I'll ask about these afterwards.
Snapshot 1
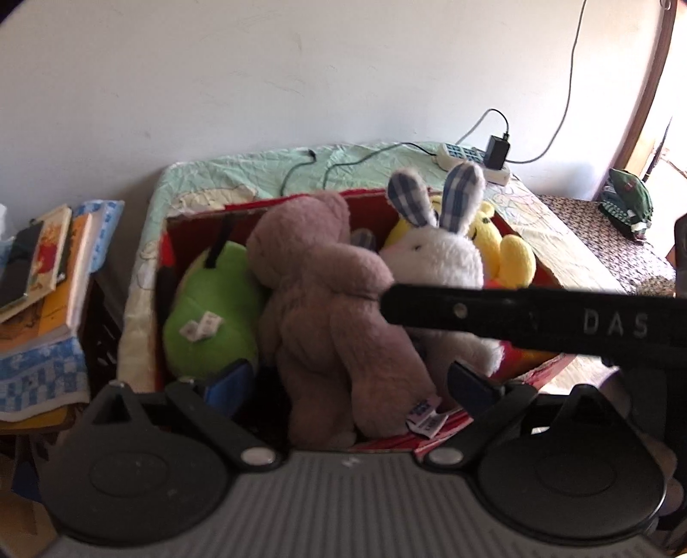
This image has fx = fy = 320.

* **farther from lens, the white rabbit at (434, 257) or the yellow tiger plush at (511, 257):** the yellow tiger plush
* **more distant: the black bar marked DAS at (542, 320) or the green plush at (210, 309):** the green plush
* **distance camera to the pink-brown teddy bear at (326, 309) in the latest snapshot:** 16 centimetres
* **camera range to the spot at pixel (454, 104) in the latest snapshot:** 67 centimetres
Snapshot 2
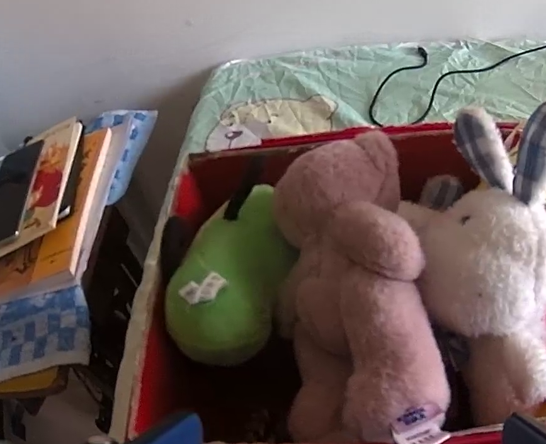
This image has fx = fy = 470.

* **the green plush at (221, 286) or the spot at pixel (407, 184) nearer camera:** the green plush at (221, 286)
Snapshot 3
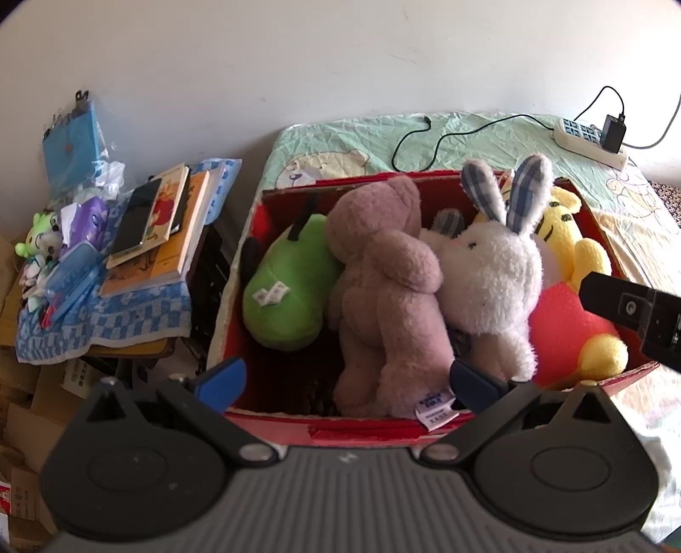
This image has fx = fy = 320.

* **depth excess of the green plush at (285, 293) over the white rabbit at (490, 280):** 3 centimetres
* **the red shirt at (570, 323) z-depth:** 18 centimetres
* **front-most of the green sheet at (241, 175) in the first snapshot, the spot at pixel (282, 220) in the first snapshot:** the spot at pixel (282, 220) in the first snapshot
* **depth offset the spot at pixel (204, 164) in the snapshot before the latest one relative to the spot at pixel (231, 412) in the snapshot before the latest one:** 4 centimetres
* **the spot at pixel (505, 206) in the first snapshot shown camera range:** 57 centimetres
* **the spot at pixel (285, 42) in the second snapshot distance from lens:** 66 centimetres
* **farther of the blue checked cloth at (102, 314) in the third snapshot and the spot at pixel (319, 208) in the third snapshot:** the blue checked cloth at (102, 314) in the third snapshot
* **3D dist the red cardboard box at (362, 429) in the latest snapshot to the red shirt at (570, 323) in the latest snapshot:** 16 centimetres
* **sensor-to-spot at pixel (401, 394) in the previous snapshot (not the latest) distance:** 16 centimetres
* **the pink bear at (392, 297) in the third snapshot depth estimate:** 17 centimetres
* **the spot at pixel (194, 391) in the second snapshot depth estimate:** 24 centimetres
